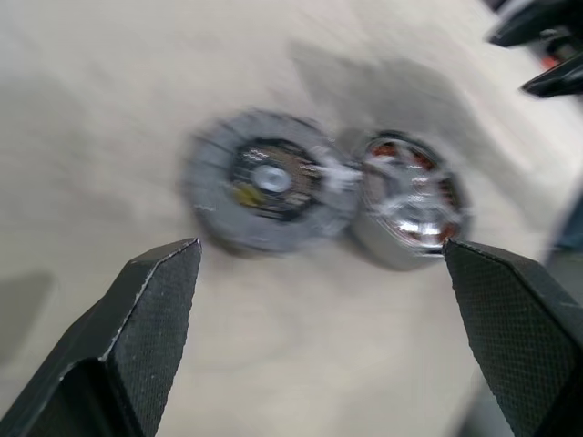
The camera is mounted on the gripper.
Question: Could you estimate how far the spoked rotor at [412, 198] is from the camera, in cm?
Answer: 22.9 centimetres

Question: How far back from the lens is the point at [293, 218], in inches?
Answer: 7.6 inches

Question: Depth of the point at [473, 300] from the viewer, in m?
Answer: 0.089 metres

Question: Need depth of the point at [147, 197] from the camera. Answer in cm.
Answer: 17.5 centimetres

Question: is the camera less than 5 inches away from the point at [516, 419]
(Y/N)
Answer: Y

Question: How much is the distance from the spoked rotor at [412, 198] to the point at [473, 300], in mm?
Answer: 148 millimetres

